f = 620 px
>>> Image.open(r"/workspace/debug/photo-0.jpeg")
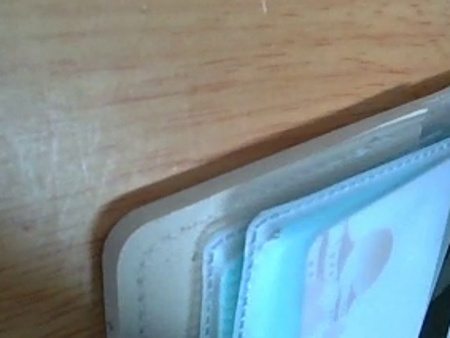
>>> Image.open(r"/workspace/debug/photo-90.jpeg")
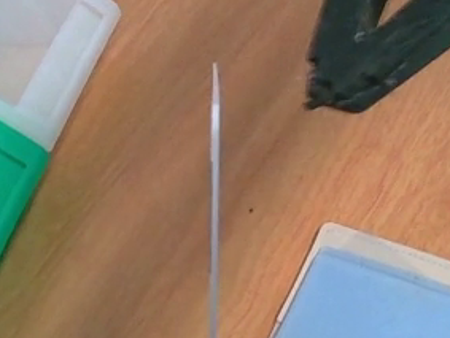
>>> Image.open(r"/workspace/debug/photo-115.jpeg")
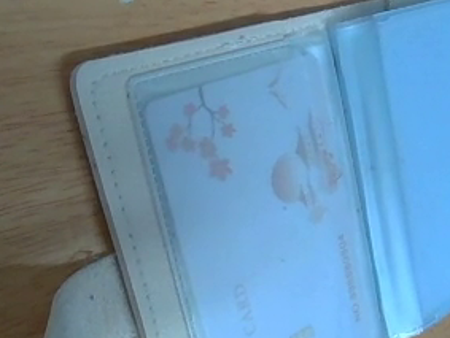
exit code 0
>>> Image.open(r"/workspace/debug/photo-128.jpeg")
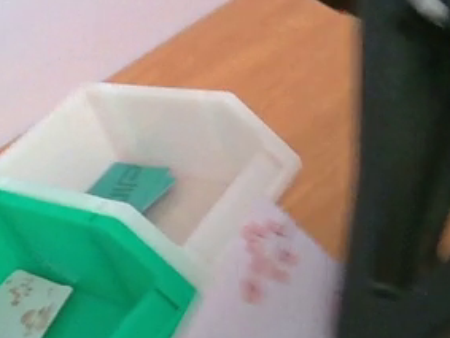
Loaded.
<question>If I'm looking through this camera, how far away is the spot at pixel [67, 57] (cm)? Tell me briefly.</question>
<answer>Around 63.4 cm.</answer>
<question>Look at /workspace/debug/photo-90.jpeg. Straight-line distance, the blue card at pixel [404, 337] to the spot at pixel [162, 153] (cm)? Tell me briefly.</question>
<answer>Looks like 17.6 cm.</answer>
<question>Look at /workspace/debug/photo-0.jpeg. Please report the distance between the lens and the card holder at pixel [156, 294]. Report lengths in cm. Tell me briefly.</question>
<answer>Around 7.6 cm.</answer>
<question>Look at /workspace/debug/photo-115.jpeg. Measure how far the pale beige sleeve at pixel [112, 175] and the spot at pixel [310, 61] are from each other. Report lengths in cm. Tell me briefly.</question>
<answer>Approximately 6.3 cm.</answer>
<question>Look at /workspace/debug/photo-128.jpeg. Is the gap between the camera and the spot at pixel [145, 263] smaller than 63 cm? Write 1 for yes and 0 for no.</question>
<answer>1</answer>
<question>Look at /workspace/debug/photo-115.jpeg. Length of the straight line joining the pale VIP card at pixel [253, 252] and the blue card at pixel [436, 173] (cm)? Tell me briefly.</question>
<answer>That's roughly 7.2 cm.</answer>
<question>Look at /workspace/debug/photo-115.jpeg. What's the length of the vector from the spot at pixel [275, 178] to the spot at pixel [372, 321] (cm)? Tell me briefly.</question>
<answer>Approximately 5.7 cm.</answer>
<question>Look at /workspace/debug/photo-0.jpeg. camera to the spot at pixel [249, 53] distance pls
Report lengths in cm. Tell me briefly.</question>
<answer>It's 7.4 cm away.</answer>
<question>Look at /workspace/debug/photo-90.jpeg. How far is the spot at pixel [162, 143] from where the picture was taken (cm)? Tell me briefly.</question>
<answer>Close to 37.8 cm.</answer>
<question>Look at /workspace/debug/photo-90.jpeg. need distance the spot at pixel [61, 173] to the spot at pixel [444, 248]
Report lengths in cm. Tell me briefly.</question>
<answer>Estimated: 22.5 cm.</answer>
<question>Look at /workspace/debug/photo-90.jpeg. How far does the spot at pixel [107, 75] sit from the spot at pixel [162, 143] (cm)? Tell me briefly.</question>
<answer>8.0 cm</answer>
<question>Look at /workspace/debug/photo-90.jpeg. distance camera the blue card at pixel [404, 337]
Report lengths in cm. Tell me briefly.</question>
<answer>Around 27.0 cm.</answer>
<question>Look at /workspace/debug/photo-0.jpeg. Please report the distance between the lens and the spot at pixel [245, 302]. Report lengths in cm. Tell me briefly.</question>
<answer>Roughly 8.5 cm from the viewpoint.</answer>
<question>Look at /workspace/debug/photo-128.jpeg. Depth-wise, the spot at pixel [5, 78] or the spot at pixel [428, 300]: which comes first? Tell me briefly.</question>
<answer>The closer one is the spot at pixel [428, 300].</answer>
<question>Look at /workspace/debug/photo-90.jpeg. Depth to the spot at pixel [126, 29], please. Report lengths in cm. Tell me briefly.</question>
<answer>I'd say 45.0 cm.</answer>
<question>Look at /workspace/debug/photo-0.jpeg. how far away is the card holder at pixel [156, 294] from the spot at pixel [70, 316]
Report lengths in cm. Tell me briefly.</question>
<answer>About 1.1 cm apart.</answer>
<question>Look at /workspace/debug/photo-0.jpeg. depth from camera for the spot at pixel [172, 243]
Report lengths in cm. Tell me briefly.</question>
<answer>7.4 cm from the camera.</answer>
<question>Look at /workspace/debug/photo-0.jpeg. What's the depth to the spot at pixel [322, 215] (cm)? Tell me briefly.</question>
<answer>I'd say 8.8 cm.</answer>
